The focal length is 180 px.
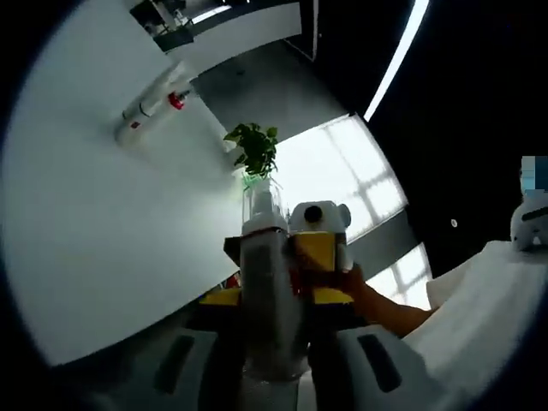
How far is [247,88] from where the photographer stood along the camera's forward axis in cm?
264.1

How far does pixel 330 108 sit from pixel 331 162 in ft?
3.19

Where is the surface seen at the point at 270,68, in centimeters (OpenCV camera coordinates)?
(-12.6, -253.6, 265.6)

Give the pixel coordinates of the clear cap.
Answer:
(264, 200)

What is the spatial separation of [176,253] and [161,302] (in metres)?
0.11

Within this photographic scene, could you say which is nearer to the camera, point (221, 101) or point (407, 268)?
point (407, 268)

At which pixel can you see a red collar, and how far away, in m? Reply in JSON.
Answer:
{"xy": [176, 101], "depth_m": 0.268}

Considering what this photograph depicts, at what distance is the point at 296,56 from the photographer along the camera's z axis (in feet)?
8.74

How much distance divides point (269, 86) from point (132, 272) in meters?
3.27

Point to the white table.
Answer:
(94, 222)

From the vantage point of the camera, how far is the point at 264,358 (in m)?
0.06

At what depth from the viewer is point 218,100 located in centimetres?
264.9

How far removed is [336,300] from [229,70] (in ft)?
12.55

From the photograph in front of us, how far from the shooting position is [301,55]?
266.6 cm

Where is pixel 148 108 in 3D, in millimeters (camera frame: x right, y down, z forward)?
(-220, -166, 217)

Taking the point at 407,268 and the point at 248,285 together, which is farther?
the point at 407,268

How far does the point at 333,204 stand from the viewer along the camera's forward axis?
22.4 cm

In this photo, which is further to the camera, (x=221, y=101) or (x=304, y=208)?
(x=221, y=101)

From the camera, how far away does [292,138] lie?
2.61 m

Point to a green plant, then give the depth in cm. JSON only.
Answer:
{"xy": [253, 150], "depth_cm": 108.5}

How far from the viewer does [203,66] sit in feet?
6.84
